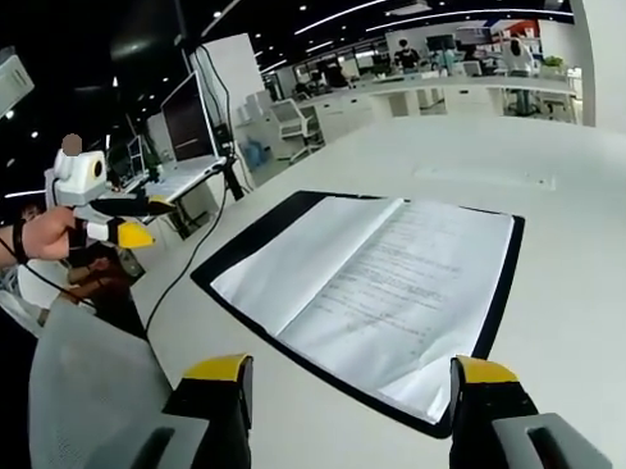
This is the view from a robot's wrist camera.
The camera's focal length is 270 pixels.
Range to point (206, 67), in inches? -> 143.5 in from the camera.
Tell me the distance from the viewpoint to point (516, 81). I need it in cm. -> 176.5 cm, roughly.
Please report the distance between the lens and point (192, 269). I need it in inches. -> Close to 19.5 in.
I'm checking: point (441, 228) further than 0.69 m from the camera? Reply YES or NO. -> NO
